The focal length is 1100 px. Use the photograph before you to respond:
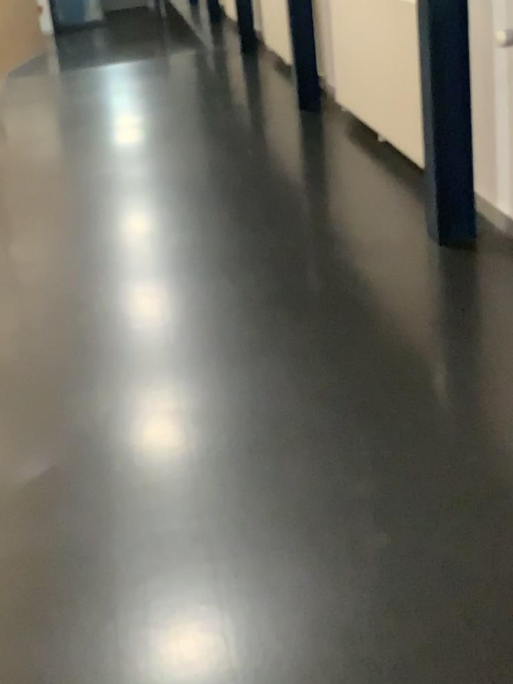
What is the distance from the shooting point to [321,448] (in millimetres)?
2954

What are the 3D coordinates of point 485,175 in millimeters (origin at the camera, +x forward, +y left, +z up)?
(4457, -907, 661)

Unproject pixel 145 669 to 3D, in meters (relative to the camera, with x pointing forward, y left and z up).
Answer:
(2.17, 0.22, -0.65)

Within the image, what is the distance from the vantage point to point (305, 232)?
15.5 ft

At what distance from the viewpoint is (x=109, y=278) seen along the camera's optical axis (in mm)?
4446

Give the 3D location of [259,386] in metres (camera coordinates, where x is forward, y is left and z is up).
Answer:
(3.36, -0.01, -0.14)

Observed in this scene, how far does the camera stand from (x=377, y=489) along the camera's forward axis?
2.72 m

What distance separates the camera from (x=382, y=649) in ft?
7.09

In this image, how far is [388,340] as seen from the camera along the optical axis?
3586 mm

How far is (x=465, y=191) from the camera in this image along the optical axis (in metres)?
4.34

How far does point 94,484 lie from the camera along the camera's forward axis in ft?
9.49

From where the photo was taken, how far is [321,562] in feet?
8.07
